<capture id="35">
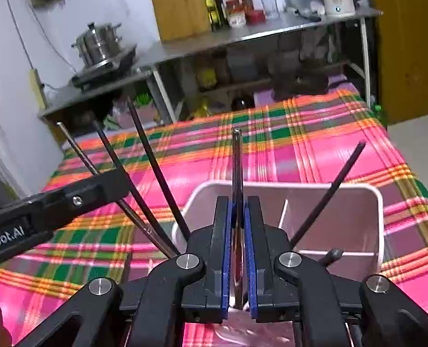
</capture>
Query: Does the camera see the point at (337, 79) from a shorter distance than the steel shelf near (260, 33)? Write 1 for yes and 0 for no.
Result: 0
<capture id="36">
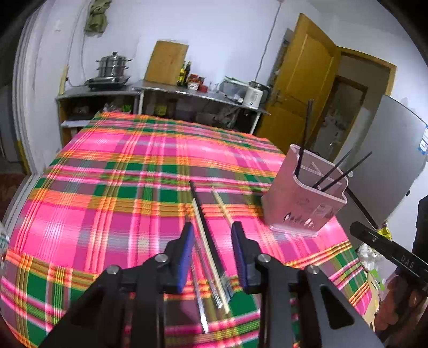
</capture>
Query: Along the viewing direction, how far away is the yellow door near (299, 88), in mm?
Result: 1319
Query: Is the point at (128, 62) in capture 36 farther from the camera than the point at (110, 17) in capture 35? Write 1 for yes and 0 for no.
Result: 0
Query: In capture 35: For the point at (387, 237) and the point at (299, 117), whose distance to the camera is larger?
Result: point at (299, 117)
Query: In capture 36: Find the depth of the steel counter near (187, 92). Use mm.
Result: 1129
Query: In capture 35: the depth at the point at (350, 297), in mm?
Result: 70
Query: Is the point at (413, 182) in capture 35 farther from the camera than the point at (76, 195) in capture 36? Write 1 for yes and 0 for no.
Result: 1
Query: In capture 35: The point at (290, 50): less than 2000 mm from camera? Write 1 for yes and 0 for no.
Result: 1
